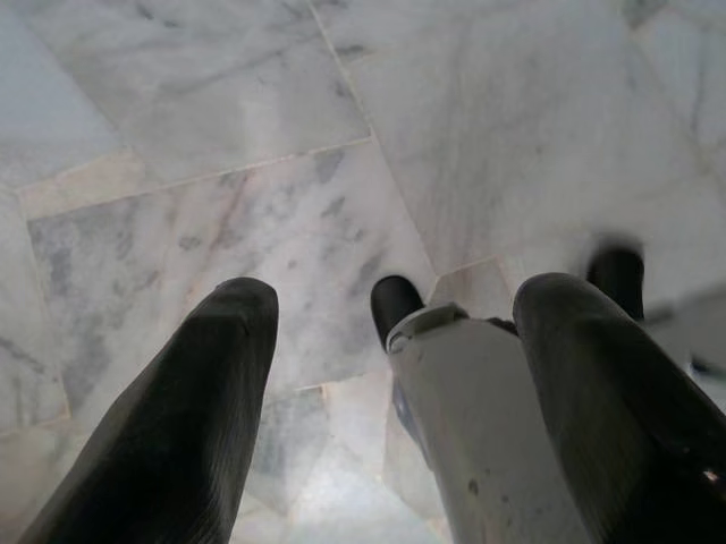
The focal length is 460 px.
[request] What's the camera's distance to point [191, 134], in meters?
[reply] 0.64
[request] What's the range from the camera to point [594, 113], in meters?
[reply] 0.62
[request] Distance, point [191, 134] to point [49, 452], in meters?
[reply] 0.50
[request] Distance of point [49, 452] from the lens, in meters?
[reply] 0.65
